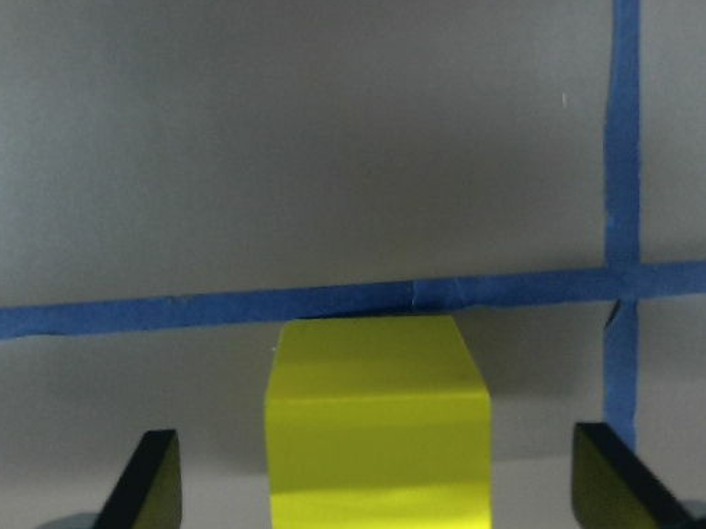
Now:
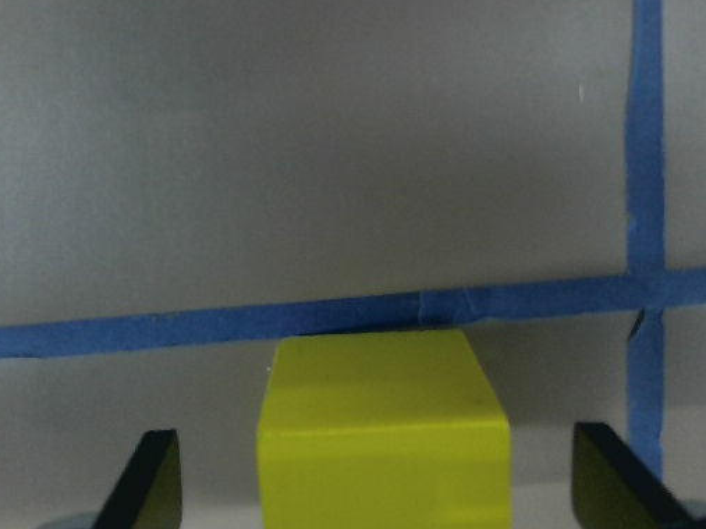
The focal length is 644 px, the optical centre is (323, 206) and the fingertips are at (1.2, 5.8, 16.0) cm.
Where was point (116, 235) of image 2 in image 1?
[136, 224]
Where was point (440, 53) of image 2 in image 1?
[437, 60]
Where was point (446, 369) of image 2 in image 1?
[436, 350]
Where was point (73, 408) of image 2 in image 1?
[93, 383]
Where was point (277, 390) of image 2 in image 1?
[282, 366]
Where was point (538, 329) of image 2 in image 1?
[521, 316]
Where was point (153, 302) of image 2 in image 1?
[169, 286]
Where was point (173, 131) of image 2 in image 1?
[189, 128]
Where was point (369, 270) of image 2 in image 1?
[368, 260]
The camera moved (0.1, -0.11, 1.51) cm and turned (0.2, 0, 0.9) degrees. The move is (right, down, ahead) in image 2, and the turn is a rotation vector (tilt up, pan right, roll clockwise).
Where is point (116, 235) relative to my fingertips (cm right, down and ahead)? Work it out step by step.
In image 1: (136, 224)
Lens distortion: small
Corrected for the turn = (136, 224) rotated by (-0.2, 0, -0.9) degrees = (136, 229)
Parallax in x = 136 - 116 = 20 px
Pixels from centre = 136 - 323 = -187 px
Depth = (focal length × move right - pixels from centre × move ahead) / parallax = (644 × 0.1 - (-187) × 1.51) / 20 = (64.4 - (-282.37)) / 20 = 346.77 / 20 = 17.3 cm
Right of the camera = (x - centre x) × depth / focal length = (116 - 323) × 17.3 / 644 = -5.6 cm
Down from the camera = (y - centre y) × depth / focal length = (235 - 206) × 17.3 / 644 = 0.8 cm
From the fingertips = (right, down, depth) - fingertips = (-5.6, 0.8, 17.3) - (1.2, 5.8, 16.0) = (-6.8, -5.0, 1.3) cm
If I closed now, would that point be between the fingertips? no
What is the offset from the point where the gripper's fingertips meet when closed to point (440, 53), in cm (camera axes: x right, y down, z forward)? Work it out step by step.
In image 1: (437, 60)
Lens distortion: small
Corrected for the turn = (437, 60) rotated by (-0.2, 0, -0.9) degrees = (435, 61)
Parallax in y = 61 - 53 = 8 px, too small to triangulate
Estimated depth ≈ 16.3 cm
Right of the camera = (x - centre x) × depth / focal length = (440 - 323) × 16.3 / 644 = 3.0 cm
Down from the camera = (y - centre y) × depth / focal length = (53 - 206) × 16.3 / 644 = -3.9 cm
From the fingertips = (right, down, depth) - fingertips = (3.0, -3.9, 16.3) - (1.2, 5.8, 16.0) = (1.8, -9.7, 0.3) cm
If I closed now, would that point be between the fingertips? no
